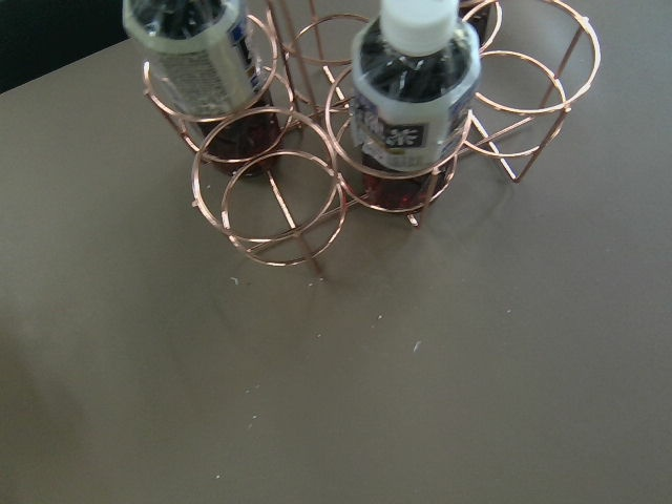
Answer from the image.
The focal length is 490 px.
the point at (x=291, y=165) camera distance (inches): 16
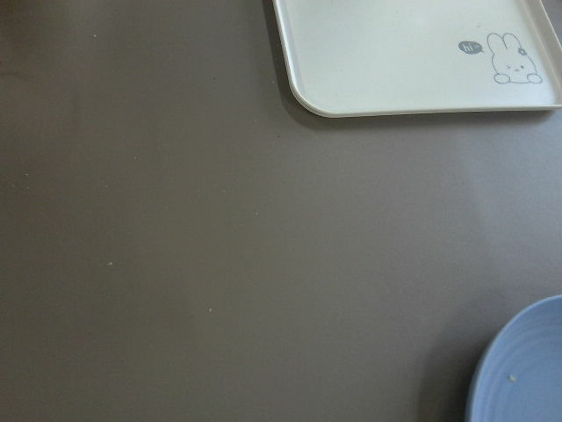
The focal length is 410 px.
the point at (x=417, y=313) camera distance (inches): 12
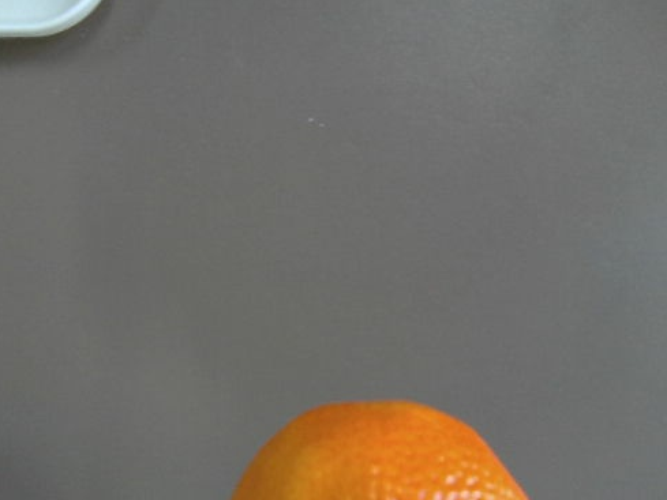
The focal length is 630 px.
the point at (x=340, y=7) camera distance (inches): 11
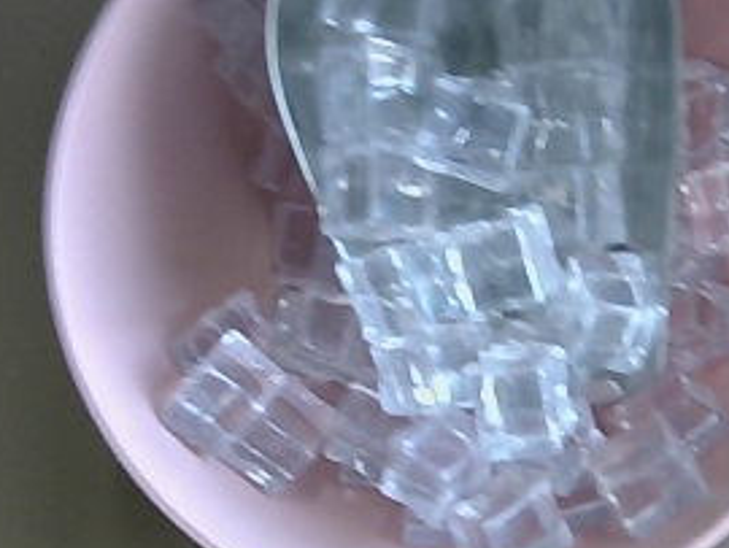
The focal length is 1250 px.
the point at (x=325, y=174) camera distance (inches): 12
